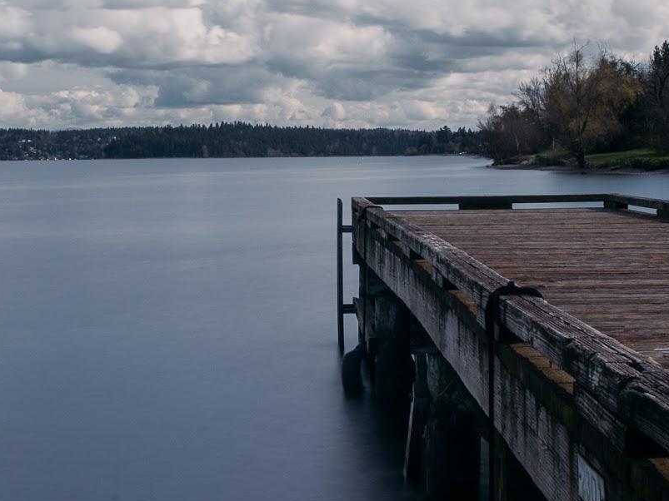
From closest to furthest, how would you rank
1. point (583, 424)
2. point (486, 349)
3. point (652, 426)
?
1. point (652, 426)
2. point (583, 424)
3. point (486, 349)

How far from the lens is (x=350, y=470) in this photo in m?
13.3

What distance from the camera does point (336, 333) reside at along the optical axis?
912 inches

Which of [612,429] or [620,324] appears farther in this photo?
[620,324]

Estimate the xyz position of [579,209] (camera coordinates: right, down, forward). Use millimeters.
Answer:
(4290, -728, 19138)

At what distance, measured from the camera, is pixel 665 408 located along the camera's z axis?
3695 millimetres

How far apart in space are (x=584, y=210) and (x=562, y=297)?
11131 mm

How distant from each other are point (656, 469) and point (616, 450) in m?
0.27

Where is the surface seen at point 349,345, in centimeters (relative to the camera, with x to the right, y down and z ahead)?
(30, 190, 2185)

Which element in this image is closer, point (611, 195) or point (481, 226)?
point (481, 226)

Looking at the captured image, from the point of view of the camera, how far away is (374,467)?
43.9ft

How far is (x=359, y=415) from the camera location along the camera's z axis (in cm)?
1591

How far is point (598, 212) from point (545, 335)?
13.4 meters

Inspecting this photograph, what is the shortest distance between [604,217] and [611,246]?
5143 mm

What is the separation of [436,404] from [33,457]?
5.87 meters

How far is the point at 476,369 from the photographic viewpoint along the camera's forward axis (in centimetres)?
763

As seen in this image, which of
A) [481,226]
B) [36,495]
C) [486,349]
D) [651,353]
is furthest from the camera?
[481,226]

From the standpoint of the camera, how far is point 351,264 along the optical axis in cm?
3463

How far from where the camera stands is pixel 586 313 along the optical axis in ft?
23.8

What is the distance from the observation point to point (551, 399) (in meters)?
5.40

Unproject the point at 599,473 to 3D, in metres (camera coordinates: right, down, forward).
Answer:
(1.13, 0.94, 4.70)

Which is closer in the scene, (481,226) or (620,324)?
(620,324)

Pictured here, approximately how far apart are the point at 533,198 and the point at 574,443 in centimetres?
1471
